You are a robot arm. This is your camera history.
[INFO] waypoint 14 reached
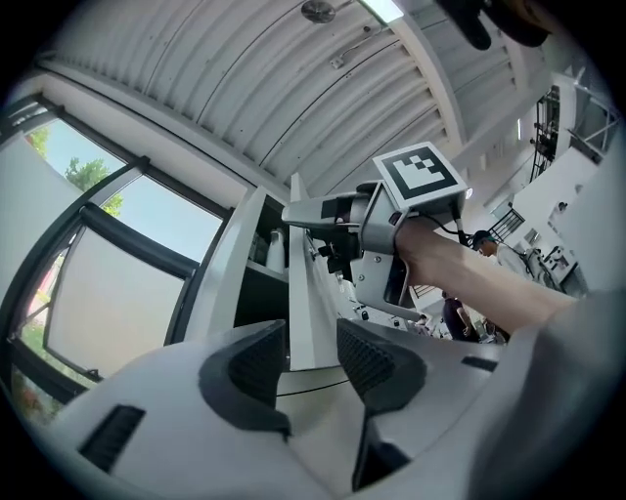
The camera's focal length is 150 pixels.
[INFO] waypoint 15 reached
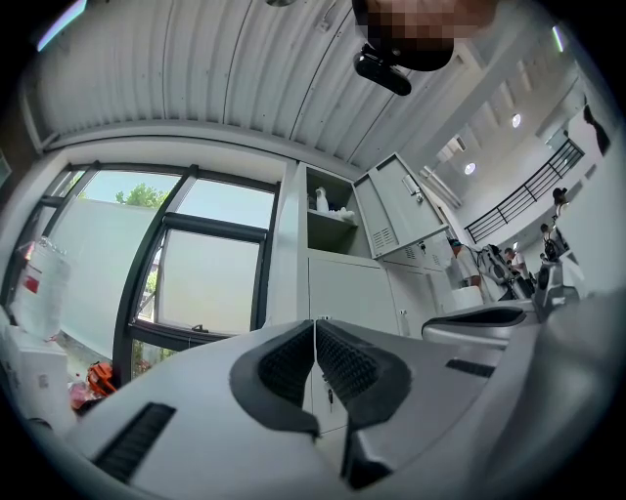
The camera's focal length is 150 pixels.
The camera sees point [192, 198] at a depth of 114.0 cm.
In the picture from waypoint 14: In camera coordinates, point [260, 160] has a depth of 123.4 cm.
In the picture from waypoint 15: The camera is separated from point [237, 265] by 109.8 cm.
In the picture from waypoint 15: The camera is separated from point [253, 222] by 129.2 cm.
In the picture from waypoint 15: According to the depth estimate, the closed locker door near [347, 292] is 37.9 cm from the camera.
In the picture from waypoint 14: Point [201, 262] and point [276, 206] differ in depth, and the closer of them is point [276, 206].
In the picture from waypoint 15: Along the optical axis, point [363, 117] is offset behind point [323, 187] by 45.9 cm.
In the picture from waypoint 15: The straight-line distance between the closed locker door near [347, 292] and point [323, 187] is 53.0 cm.
